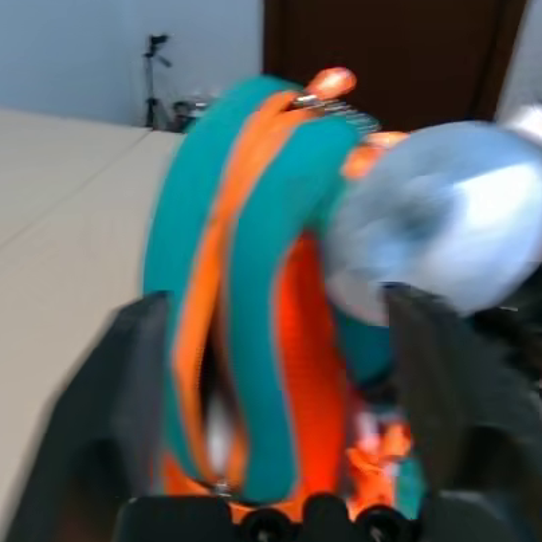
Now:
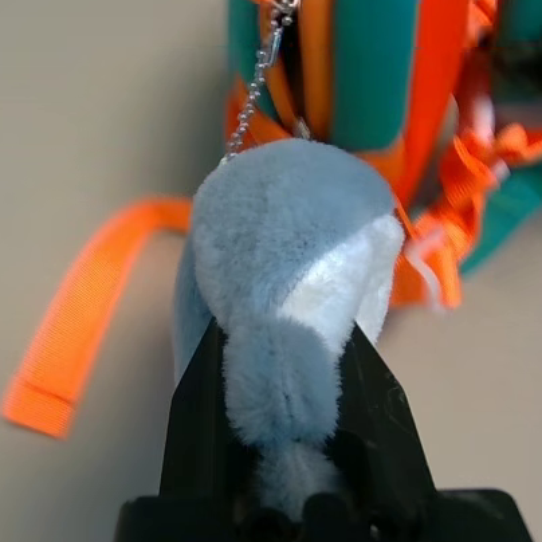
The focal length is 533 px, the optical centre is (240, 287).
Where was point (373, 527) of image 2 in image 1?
on the gripper
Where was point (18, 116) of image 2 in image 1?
out of view
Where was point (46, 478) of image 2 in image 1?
out of view
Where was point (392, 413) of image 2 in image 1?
on the gripper
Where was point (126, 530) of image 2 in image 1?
on the gripper
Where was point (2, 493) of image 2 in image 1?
out of view
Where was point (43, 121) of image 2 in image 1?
out of view
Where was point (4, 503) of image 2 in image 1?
out of view
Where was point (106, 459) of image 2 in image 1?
out of view
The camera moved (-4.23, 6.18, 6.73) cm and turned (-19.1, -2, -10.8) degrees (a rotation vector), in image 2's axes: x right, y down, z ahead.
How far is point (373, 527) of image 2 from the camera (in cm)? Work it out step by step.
Same point in image 1: it moves with the camera, so can't triangulate
Depth by eye ≈ 6.7 cm
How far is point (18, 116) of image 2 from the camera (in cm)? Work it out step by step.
Same point in image 1: out of view, so can't triangulate
Depth by eye ≈ 31.0 cm
